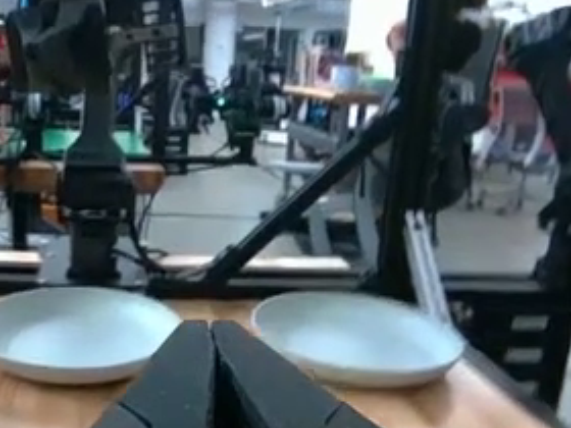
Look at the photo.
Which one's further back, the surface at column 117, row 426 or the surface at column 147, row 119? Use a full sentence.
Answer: Between the surface at column 117, row 426 and the surface at column 147, row 119, the object deeper in the scene is the surface at column 147, row 119.
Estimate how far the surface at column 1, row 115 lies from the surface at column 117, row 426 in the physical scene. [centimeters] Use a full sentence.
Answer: The surface at column 117, row 426 and the surface at column 1, row 115 are 231.3 centimetres apart.
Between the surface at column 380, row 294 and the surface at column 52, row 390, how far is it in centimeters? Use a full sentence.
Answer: The distance from the surface at column 52, row 390 to the surface at column 380, row 294 is 42.8 centimetres.
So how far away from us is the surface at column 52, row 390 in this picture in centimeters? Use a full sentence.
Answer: The camera sees the surface at column 52, row 390 at a depth of 50.6 centimetres.
